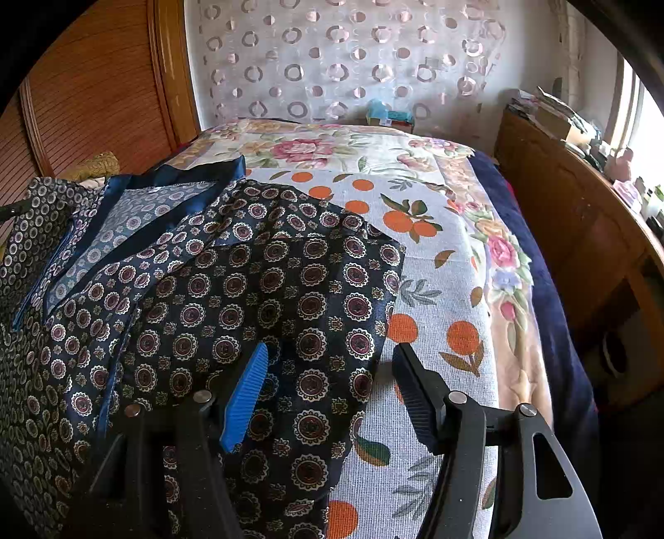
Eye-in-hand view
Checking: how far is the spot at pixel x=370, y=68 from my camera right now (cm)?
It's about 129.5 cm away.
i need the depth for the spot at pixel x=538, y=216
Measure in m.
1.086 m from the camera.
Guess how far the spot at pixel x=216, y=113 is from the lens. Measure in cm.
Estimated at 161.1 cm.
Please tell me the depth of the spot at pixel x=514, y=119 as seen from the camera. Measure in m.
Depth: 1.160 m.
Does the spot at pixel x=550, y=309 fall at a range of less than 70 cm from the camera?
Yes.
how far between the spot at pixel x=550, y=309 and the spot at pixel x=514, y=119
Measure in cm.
My estimate is 159.3 cm.
